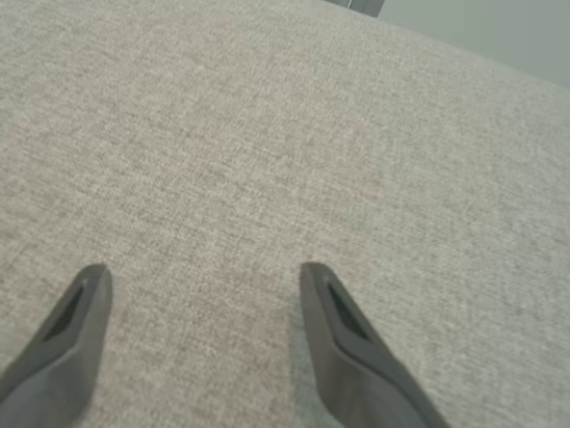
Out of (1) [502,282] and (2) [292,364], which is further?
(1) [502,282]

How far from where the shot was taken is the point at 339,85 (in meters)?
0.188

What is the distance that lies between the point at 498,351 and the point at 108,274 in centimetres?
9.3

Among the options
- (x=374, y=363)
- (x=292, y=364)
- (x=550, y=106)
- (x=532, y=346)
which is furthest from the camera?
(x=550, y=106)

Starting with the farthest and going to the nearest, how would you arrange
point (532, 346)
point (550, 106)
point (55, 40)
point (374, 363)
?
point (550, 106) → point (55, 40) → point (532, 346) → point (374, 363)

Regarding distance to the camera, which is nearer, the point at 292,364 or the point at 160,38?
the point at 292,364

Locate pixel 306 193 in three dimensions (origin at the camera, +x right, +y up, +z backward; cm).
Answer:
(0.6, 0.6, -13.8)

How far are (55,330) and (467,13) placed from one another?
23.40 inches

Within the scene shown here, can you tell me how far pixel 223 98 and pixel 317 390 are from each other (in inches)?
3.99

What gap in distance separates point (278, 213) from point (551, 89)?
185mm

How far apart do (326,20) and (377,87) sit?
0.059m

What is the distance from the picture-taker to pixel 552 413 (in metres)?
0.115

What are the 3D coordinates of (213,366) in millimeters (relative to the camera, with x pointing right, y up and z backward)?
(-14, -31, -94)

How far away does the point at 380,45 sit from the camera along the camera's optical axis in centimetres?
23.2

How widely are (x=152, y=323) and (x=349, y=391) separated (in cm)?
4.1

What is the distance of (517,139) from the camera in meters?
0.203

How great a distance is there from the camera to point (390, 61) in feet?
0.724

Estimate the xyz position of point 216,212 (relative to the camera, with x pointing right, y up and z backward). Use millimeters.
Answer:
(-18, 0, -122)

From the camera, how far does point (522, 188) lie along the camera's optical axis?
17.6cm

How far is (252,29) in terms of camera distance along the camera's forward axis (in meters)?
0.203

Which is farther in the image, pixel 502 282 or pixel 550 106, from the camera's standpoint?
pixel 550 106

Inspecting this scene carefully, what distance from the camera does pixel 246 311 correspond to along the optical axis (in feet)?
0.346

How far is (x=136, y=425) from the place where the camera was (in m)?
0.082
